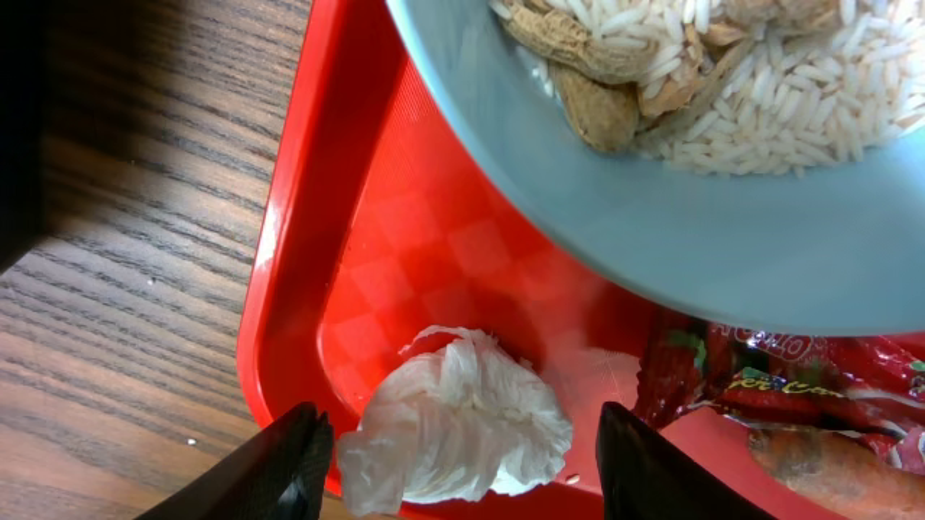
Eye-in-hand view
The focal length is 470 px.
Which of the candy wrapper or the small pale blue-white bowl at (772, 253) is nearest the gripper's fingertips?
Looks like the small pale blue-white bowl.
